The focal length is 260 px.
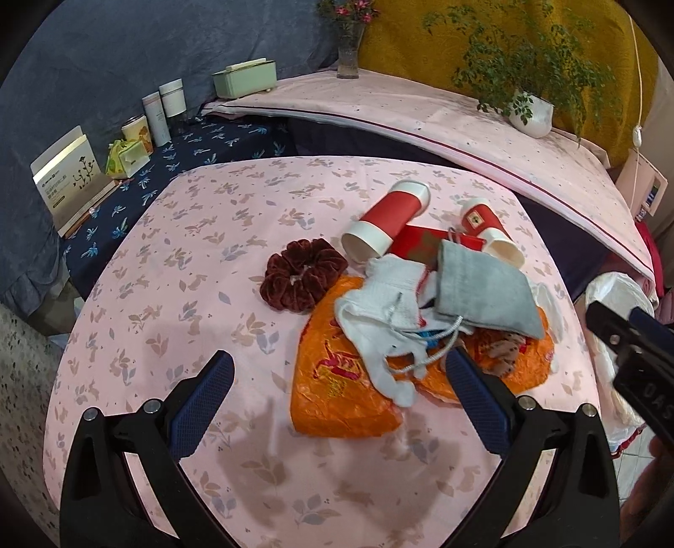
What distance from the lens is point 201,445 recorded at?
15.5cm

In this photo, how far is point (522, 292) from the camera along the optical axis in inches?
6.84

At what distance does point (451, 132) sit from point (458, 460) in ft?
1.71

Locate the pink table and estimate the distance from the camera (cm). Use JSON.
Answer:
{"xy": [177, 261], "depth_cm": 28.3}

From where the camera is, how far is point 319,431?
16.2cm

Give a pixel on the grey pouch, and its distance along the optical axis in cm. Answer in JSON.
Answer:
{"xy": [480, 291], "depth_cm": 17.3}

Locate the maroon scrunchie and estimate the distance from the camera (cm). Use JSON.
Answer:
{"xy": [301, 274], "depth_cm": 24.4}

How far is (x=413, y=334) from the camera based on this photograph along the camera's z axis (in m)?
0.17

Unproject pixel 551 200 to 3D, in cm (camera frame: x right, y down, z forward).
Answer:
(39.3, -13.6, 34.3)

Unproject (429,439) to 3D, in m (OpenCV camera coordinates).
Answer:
(0.070, 0.128, 0.162)

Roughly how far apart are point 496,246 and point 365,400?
19.2 centimetres

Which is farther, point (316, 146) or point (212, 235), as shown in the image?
point (316, 146)

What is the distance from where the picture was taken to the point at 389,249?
251mm

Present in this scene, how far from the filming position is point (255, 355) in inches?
8.24

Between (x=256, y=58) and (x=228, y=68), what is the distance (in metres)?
0.22

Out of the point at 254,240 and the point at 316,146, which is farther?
the point at 316,146

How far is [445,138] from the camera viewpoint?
419mm

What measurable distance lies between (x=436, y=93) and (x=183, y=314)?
102.8 centimetres

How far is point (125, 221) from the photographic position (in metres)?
0.38

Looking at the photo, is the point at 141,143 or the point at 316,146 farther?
the point at 316,146
